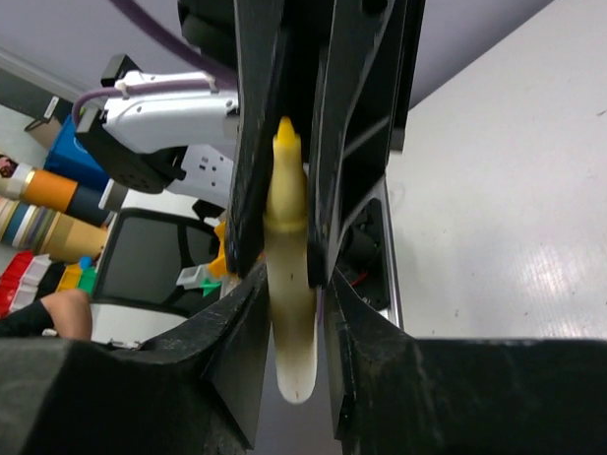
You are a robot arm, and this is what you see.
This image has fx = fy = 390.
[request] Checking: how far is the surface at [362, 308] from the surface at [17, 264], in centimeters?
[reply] about 241.1 cm
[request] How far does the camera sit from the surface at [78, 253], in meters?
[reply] about 2.354 m
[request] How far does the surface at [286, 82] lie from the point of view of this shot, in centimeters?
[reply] about 11.1 cm
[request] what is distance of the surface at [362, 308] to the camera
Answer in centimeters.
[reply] about 10.0 cm
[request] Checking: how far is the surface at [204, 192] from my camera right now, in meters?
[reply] about 0.471 m
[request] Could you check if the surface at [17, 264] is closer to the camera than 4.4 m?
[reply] yes
